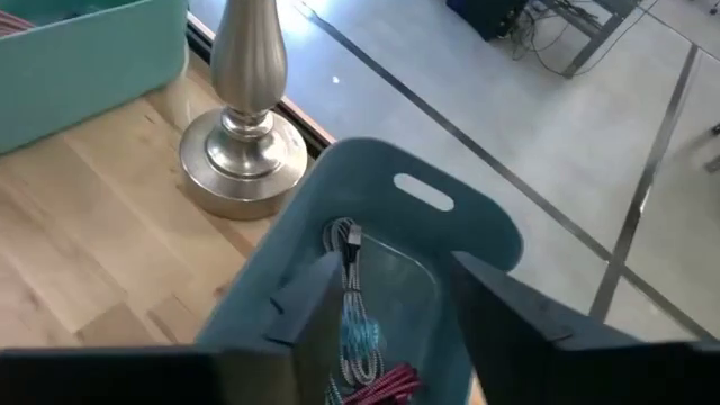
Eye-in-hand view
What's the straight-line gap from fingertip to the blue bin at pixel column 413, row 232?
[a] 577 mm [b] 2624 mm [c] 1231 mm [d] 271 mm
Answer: [d] 271 mm
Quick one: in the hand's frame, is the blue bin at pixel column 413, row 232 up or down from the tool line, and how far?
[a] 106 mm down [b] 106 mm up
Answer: [a] 106 mm down
